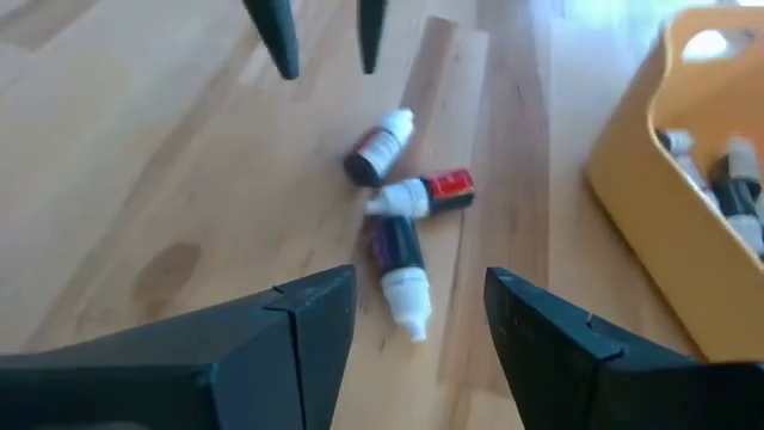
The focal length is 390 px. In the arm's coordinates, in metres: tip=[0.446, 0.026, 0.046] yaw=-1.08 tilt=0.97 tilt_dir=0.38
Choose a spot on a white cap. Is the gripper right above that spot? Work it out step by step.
White cap: at (404, 281)
Where the gripper would land: (399, 330)
Error right in the image ~ 0.000 m
Error up in the image ~ 0.016 m
Image right, in the arm's axes = (cos(yaw), sin(yaw)) = (cos(-1.08), sin(-1.08)) = (0.471, -0.882)
Image up, in the arm's axes = (-sin(yaw), cos(yaw)) = (0.882, 0.471)
Move = error right * image right + error up * image up = 0.000 * (0.471, -0.882) + 0.016 * (0.882, 0.471) = (0.014, 0.008) m
New position = tip + move = (0.446, 0.026) + (0.014, 0.008) = (0.460, 0.034) m
Distance to move = sqrt(0.014**2 + 0.008**2) = 0.016 m
Lined up (within 0.02 m)? 0.016 < 0.02, so yes
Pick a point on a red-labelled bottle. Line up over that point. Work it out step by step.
Red-labelled bottle: at (431, 195)
Where the gripper would land: (399, 330)
Error right in the image ~ 0.013 m
Error up in the image ~ 0.056 m
Image right, in the arm's axes = (cos(yaw), sin(yaw)) = (cos(-1.08), sin(-1.08)) = (0.471, -0.882)
Image up, in the arm's axes = (-sin(yaw), cos(yaw)) = (0.882, 0.471)
Move = error right * image right + error up * image up = 0.013 * (0.471, -0.882) + 0.056 * (0.882, 0.471) = (0.056, 0.015) m
New position = tip + move = (0.446, 0.026) + (0.056, 0.015) = (0.502, 0.041) m
Distance to move = sqrt(0.056**2 + 0.015**2) = 0.058 m
Lined up before moving (within 0.02 m)? 0.058 >= 0.02, so no
